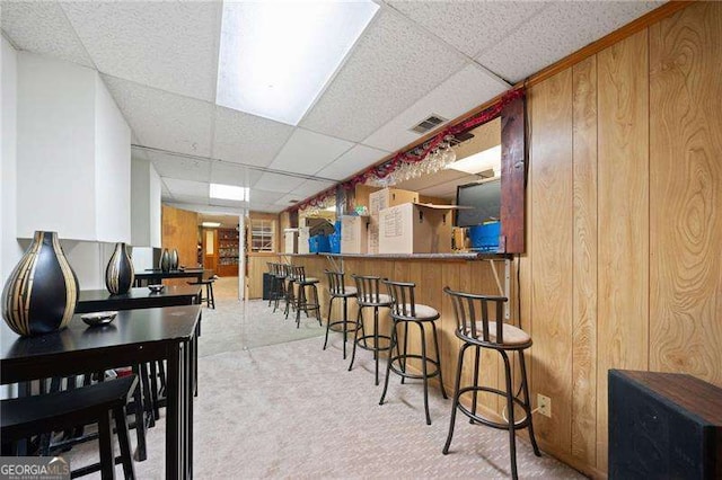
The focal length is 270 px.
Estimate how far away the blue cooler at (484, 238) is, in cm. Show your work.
Edges: (468, 236), (501, 236)
Actual span: about 26.2 cm
Span in pixels = 501 - 468 = 33 px
Distance = focal length * actual span / span in pixels = 270 * 26.2 / 33 = 214.4 cm
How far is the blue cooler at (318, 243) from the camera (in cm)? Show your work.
Edges: (308, 244), (330, 244)
Actual span: about 31.1 cm
Span in pixels = 330 - 308 = 22 px
Distance = focal length * actual span / span in pixels = 270 * 31.1 / 22 = 381.7 cm
